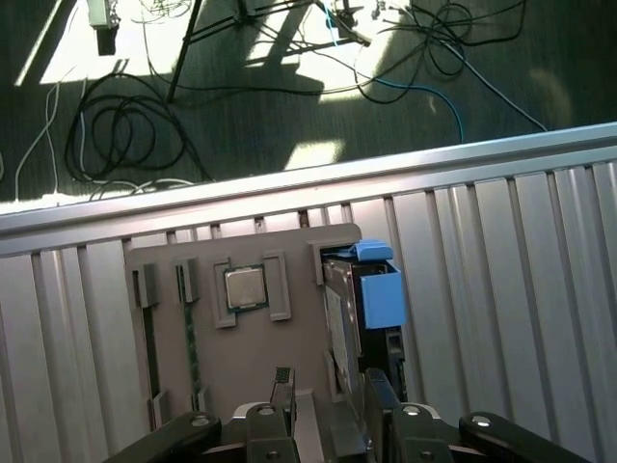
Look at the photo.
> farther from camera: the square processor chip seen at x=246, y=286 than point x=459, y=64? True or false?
false
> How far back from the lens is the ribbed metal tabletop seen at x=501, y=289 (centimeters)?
35.6 centimeters
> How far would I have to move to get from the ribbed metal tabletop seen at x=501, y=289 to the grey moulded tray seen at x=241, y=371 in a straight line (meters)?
0.251 meters
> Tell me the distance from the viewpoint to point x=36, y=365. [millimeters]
331 millimeters
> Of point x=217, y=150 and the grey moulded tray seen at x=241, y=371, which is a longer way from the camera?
point x=217, y=150
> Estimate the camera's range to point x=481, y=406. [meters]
0.351 meters
